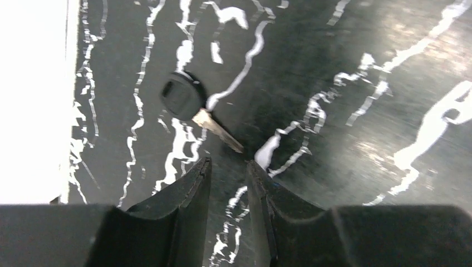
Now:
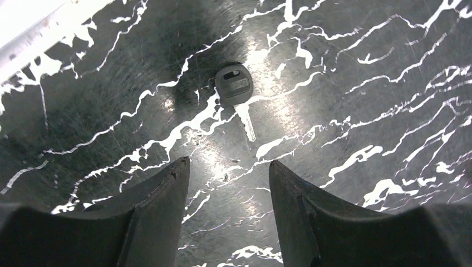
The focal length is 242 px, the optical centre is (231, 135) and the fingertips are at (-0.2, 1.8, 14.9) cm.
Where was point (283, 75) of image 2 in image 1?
[223, 56]
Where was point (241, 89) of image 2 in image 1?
[186, 100]
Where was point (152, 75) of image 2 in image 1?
[125, 123]
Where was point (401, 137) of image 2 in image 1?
out of view
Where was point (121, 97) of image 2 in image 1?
[119, 150]
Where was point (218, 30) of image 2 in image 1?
[138, 51]
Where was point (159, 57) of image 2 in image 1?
[119, 104]
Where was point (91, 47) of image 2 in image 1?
[85, 120]
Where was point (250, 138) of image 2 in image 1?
[236, 149]
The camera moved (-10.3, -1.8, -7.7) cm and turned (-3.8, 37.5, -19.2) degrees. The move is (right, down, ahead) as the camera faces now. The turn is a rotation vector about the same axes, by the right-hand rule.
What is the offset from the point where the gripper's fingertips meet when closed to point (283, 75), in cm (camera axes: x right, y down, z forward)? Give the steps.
Match in image 1: (223, 56)
Lens distortion: small
Without the rotation = (223, 56) rotated by (3.8, -37.5, 19.2) degrees = (76, -13)
Parallax in x = 76 − 283 = -207 px
Pixels from centre = 76 − 231 = -155 px
Depth = (focal length × move right − pixels from centre × move ahead) / parallax = (242 × (-10.3) − (-155) × (-7.7)) / (-207) = (-2492.6 − 1193.5) / (-207) = -3686.1 / (-207) = 17.8 cm
Right of the camera = (x − centre x) × depth / focal length = (283 − 231) × 17.8 / 242 = 3.8 cm
Down from the camera = (y − centre y) × depth / focal length = (75 − 135) × 17.8 / 242 = -4.4 cm
From the fingertips = (right, down, depth) − fingertips = (3.8, -4.4, 17.8) − (-0.2, 1.8, 14.9) = (4.0, -6.2, 2.9) cm
Would closing now pinch that exact spot? no
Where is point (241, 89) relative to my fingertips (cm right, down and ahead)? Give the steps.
Match in image 1: (186, 100)
Lens distortion: small
Without the rotation = (186, 100) rotated by (3.8, -37.5, 19.2) degrees = (-7, 10)
Parallax in x = -7 − 241 = -248 px
Pixels from centre = -7 − 231 = -238 px
Depth = (focal length × move right − pixels from centre × move ahead) / parallax = (242 × (-10.3) − (-238) × (-7.7)) / (-248) = (-2492.6 − 1832.6) / (-248) = -4325.2 / (-248) = 17.4 cm
Right of the camera = (x − centre x) × depth / focal length = (241 − 231) × 17.4 / 242 = 0.7 cm
Down from the camera = (y − centre y) × depth / focal length = (89 − 135) × 17.4 / 242 = -3.3 cm
From the fingertips = (right, down, depth) − fingertips = (0.7, -3.3, 17.4) − (-0.2, 1.8, 14.9) = (0.9, -5.1, 2.5) cm
Would closing now pinch that exact spot? no
